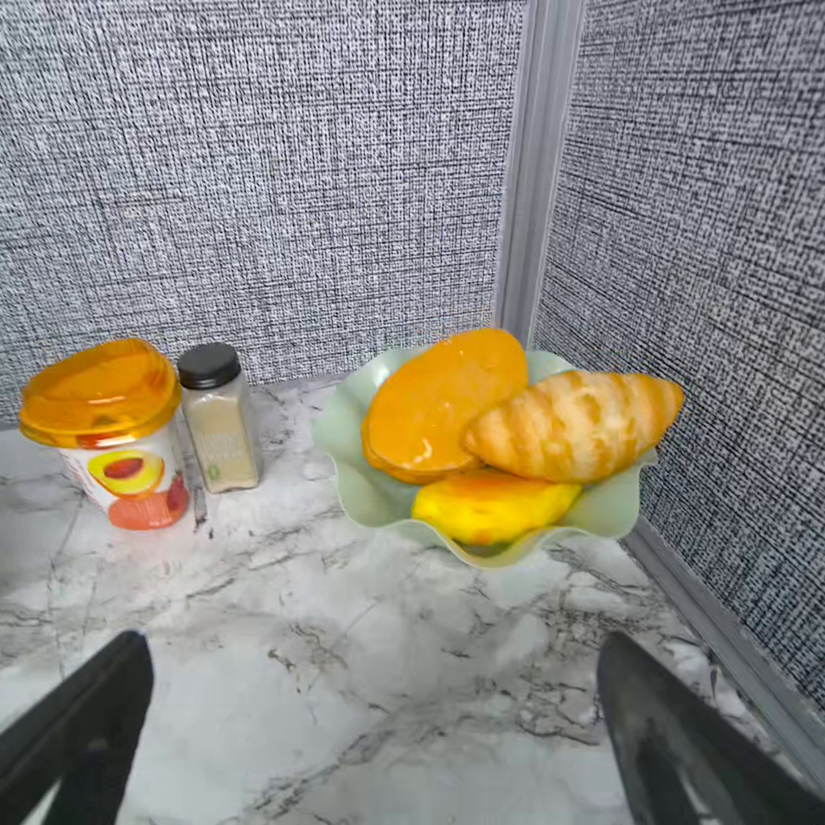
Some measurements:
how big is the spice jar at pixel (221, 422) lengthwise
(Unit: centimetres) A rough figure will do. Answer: Best guess, 11 centimetres.
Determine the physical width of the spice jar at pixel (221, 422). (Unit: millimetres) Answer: Around 45 millimetres across.
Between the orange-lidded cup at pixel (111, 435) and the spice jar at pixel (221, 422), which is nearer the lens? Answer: The orange-lidded cup is closest.
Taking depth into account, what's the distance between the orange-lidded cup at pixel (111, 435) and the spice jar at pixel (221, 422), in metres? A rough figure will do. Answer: Around 0.08 metres.
